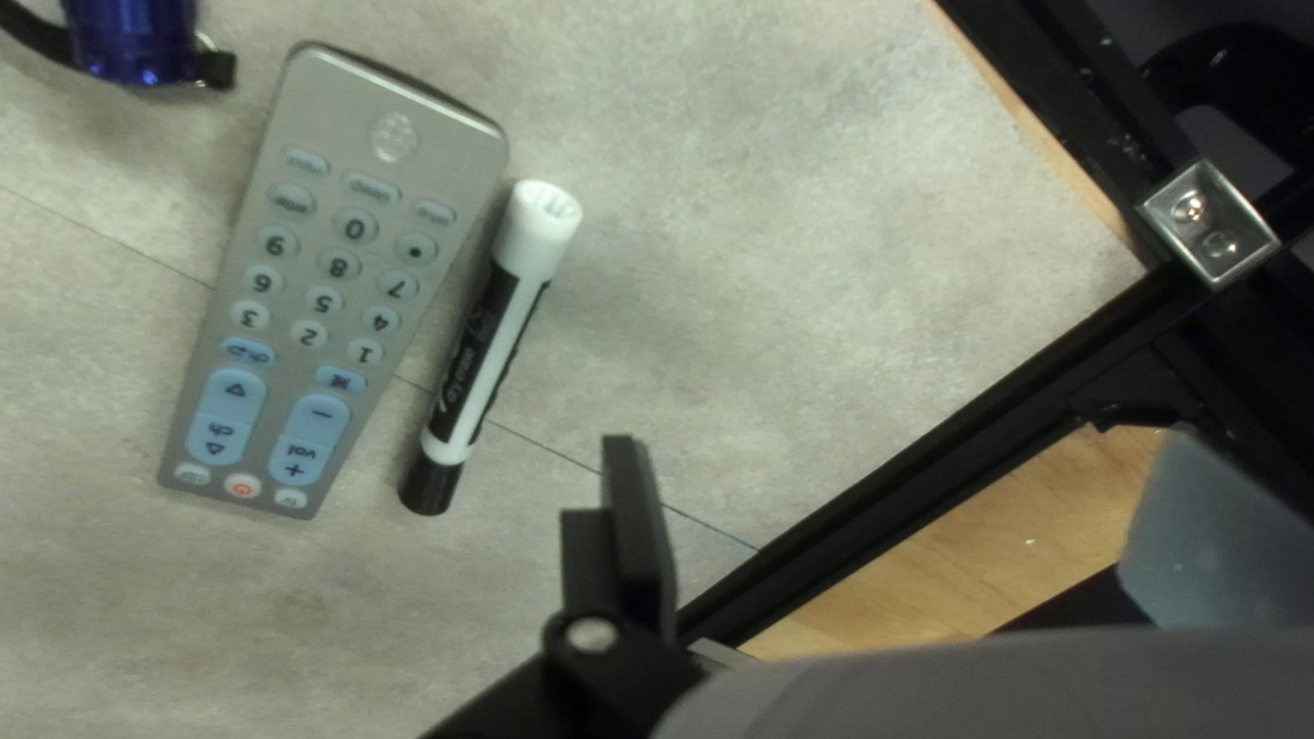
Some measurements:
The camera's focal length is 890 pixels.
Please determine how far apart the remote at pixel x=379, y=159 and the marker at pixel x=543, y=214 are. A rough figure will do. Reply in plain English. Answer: The distance from the remote at pixel x=379, y=159 to the marker at pixel x=543, y=214 is 0.04 metres.
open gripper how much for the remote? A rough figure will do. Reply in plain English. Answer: The breadth of the remote is about 0.05 metres.
